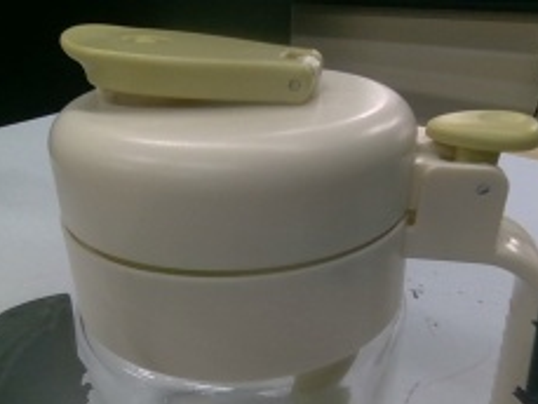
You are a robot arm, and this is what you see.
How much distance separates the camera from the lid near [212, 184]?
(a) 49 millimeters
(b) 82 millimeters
b

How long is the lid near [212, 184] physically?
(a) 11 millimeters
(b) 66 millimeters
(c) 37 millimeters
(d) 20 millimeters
b

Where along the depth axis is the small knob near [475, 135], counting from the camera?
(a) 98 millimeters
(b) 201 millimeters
a

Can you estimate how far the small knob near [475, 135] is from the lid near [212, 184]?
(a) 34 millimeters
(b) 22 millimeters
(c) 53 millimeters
c

